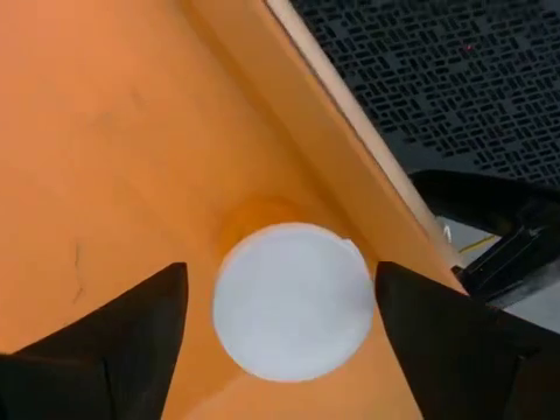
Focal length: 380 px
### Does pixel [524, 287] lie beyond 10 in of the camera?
No

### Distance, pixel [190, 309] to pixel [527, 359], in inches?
Best guess: 5.3 in.

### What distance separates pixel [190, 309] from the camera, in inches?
Pixel [190, 309] sits about 6.6 in away.

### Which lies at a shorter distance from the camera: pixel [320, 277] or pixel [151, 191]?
pixel [320, 277]

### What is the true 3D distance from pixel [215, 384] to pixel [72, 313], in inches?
About 2.9 in apart.

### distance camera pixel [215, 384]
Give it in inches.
It's about 6.9 in away.

